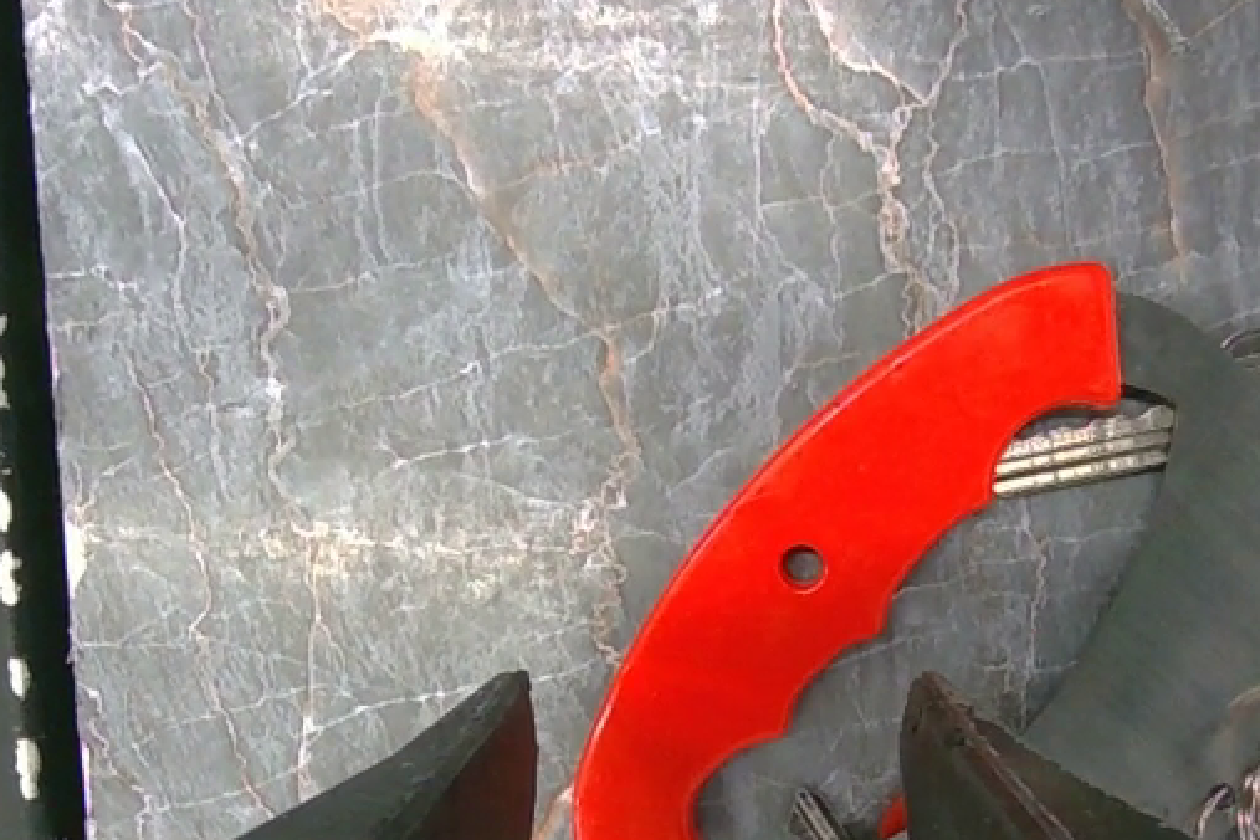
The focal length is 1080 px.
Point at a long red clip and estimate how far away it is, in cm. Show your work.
Location: (808, 550)
Edge pixels: (575, 822), (1097, 263)
Size in pixels = sqrt((1097 - 575)^2 + (822 - 263)^2) = 765 px
Actual size: about 11.4 cm
Distance = focal length * actual size / size in pixels = 1080 * 11.4 / 765 = 16.1 cm
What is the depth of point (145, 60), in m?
0.160
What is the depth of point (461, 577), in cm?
17.1
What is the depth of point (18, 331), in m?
0.170
